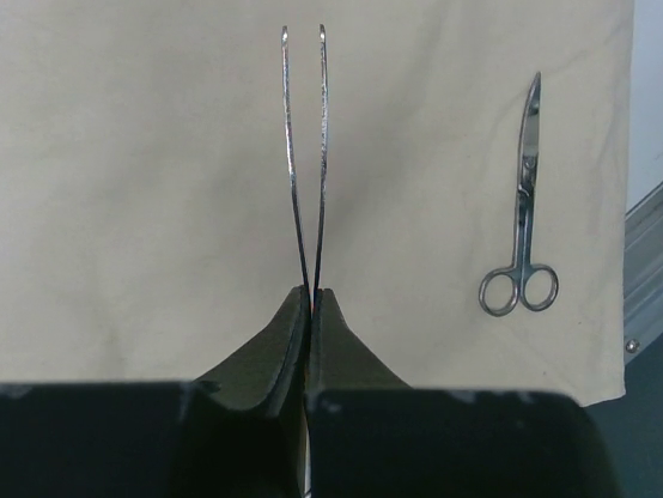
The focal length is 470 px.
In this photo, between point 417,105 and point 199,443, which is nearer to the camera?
point 199,443

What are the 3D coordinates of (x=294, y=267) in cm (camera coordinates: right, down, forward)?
(-1.9, 1.0, 24.6)

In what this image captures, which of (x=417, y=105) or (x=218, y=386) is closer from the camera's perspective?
(x=218, y=386)

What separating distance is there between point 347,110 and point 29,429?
0.721 ft

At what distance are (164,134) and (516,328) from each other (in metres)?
0.225

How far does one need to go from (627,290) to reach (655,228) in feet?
0.140

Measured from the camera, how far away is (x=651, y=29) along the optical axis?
0.261 meters

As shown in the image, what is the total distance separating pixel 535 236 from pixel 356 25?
0.506ft

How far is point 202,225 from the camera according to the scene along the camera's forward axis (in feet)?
0.762

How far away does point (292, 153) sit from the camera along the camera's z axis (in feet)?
0.757

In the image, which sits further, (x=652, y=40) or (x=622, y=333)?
(x=622, y=333)

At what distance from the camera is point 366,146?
240 mm

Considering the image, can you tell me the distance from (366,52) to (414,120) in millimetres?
42

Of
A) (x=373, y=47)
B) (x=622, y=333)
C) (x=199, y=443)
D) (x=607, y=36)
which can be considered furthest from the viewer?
(x=622, y=333)

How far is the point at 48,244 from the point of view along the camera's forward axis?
0.220 m

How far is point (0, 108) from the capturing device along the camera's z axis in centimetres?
20.3

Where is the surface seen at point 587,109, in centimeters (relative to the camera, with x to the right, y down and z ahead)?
(14.4, -7.8, 26.1)

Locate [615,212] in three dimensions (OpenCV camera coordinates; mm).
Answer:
(171, -22, 280)

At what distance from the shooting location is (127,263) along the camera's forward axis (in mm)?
229

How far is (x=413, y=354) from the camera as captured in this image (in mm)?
273

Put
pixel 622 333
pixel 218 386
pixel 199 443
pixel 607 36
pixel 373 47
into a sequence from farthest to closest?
pixel 622 333
pixel 607 36
pixel 373 47
pixel 218 386
pixel 199 443

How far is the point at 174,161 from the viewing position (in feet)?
0.731
